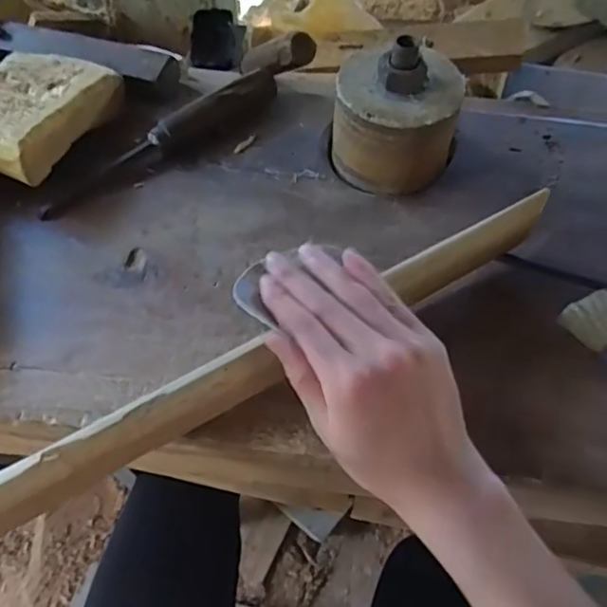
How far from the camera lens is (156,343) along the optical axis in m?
0.407

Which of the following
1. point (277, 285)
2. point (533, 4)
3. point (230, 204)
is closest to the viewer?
point (277, 285)

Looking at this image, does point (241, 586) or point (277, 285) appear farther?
point (241, 586)

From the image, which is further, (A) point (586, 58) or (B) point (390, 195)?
(A) point (586, 58)

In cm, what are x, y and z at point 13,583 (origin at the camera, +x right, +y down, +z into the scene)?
(-51.9, 50.2, 100.4)

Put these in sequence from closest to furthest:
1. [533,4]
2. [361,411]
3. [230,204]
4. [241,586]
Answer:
[361,411] < [230,204] < [241,586] < [533,4]

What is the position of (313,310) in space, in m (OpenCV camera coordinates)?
(0.006, 0.004, 0.328)

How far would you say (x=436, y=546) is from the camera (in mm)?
304

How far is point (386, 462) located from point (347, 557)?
82.0cm

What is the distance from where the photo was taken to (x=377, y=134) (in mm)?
430

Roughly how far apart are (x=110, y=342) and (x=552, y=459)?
31.3 cm

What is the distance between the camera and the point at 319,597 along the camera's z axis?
99.5 cm

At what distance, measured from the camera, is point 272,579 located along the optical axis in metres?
0.997

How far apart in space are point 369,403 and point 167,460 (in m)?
0.221

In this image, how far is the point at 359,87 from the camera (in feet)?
1.437

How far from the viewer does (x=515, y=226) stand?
1.329ft

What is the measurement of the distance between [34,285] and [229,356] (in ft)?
0.635

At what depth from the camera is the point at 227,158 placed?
0.499 metres

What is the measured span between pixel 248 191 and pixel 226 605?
0.424m

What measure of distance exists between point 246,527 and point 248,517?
1.8cm

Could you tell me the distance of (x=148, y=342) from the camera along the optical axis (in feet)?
1.337

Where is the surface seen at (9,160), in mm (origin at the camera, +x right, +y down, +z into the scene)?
(-229, -111, 435)

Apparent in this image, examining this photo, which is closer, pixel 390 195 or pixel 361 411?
pixel 361 411
